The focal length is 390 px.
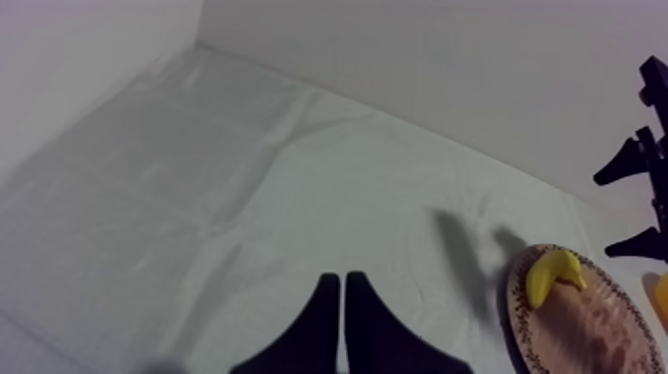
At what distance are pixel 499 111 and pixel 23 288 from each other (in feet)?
2.332

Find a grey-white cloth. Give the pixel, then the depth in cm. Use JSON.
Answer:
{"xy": [199, 169], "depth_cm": 42.5}

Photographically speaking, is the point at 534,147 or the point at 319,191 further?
the point at 534,147

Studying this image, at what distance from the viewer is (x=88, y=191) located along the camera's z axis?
34.9 centimetres

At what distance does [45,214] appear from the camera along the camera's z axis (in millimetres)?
307

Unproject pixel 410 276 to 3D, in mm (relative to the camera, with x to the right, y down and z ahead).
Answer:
(79, 89, 386)

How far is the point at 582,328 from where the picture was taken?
364 millimetres

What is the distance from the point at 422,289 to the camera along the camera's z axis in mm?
375

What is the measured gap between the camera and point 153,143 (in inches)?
17.10

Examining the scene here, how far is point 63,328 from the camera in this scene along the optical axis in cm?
23.1

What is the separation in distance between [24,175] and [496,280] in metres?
0.559

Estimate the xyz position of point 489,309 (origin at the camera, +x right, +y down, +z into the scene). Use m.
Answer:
(0.166, 0.128, 0.373)

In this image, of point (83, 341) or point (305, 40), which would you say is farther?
point (305, 40)

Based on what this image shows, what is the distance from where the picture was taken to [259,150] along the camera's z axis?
480 mm

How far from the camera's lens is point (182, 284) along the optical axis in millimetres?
304

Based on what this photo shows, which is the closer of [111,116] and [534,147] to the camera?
[111,116]

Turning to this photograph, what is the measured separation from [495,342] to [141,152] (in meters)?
0.444

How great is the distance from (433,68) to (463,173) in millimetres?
185
